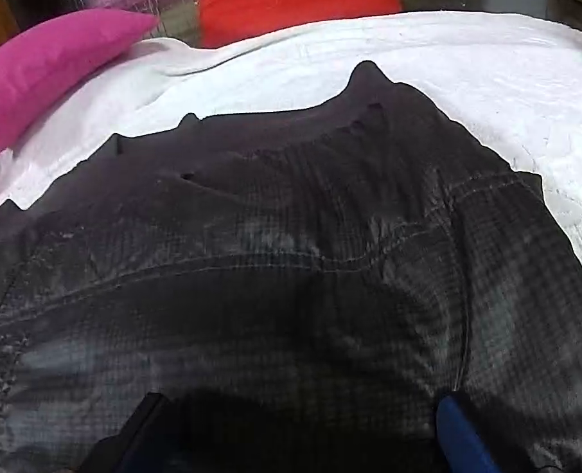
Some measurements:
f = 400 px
Which is the more distant of pixel 87,104 and pixel 281,63? Answer: It's pixel 87,104.
What is the distance between the camera and pixel 273,184? Answer: Roughly 0.169 m.
Compared with pixel 444,78, is pixel 69,99 farther from the camera? Answer: Yes
Give the 3D distance separating pixel 444,78 and pixel 87,104. Answer: Estimated: 0.512 m.
How far is pixel 299,333 to pixel 69,99? Answer: Best guess: 0.627 m.
